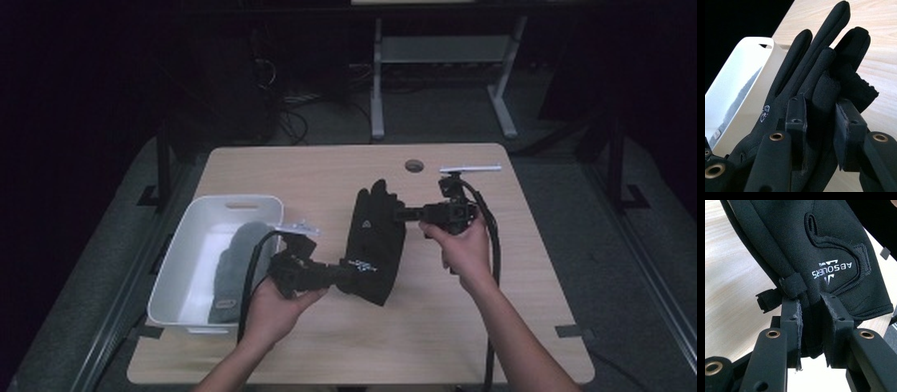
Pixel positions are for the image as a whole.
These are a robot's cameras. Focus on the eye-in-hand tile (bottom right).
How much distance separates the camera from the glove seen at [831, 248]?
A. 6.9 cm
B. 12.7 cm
B. 12.7 cm
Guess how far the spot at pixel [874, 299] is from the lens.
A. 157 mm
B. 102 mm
A. 157 mm
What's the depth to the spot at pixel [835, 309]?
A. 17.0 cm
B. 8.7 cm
B. 8.7 cm
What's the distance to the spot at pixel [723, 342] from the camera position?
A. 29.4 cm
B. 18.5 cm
B. 18.5 cm
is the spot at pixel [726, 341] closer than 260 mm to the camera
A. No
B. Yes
B. Yes
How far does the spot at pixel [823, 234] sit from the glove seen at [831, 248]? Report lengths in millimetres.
12 mm
